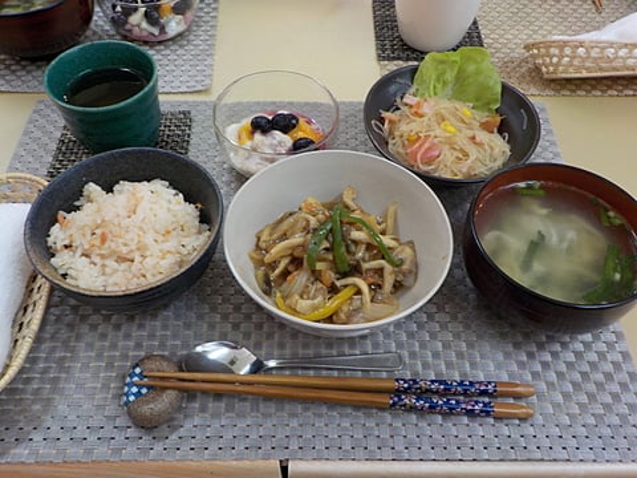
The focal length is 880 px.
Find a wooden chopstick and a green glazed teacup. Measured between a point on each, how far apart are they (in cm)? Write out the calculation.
Wooden chopstick: at (354, 398), depth ≈ 50.2 cm
Green glazed teacup: at (114, 114), depth ≈ 59.1 cm
Difference in the image plane ≈ 23.6 cm
Depth difference = 59.1 − 50.2 = 8.9 cm
Total distance = √(difference in the image plane² + depth difference²) = √(23.6² + 8.9²) = 25.2 cm
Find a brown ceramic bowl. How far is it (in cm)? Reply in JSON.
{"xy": [106, 179], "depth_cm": 57.1}
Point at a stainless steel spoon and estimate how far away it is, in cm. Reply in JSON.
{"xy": [252, 363], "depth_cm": 51.8}
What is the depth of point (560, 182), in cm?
56.9
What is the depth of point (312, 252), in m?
0.54
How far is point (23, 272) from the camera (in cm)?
53.2
